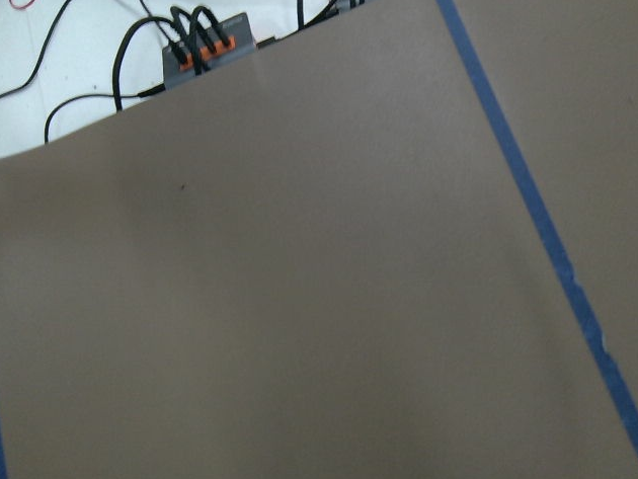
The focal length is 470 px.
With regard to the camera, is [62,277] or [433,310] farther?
[62,277]

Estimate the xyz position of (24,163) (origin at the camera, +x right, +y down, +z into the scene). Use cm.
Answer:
(-23.1, -6.0, 36.7)

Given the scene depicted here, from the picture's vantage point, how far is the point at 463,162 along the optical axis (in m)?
0.29

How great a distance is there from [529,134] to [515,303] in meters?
0.10

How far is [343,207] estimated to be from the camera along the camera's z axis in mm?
306

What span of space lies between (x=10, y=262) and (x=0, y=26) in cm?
36.1

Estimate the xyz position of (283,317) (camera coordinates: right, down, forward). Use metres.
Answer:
(-0.023, 0.050, 0.301)

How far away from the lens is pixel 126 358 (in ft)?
1.05

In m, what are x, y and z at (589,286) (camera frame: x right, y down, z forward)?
(0.155, 0.027, 0.267)

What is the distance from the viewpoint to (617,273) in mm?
265

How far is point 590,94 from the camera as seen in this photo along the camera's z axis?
286 millimetres

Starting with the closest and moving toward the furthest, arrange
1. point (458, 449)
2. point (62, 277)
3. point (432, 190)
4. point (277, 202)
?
point (458, 449) → point (432, 190) → point (277, 202) → point (62, 277)

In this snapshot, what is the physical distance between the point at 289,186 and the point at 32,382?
22.9cm

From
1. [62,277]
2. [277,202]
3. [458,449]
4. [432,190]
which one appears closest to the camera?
[458,449]

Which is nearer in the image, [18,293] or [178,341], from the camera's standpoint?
[178,341]

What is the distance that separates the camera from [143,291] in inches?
12.84

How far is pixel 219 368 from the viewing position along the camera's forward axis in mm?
303

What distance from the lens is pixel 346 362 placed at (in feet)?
0.94

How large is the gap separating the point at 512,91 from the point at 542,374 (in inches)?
6.81

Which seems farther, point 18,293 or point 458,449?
point 18,293

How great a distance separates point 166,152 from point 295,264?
0.429 feet

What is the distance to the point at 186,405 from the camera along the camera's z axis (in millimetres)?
303

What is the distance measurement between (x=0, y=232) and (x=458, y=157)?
1.127 ft
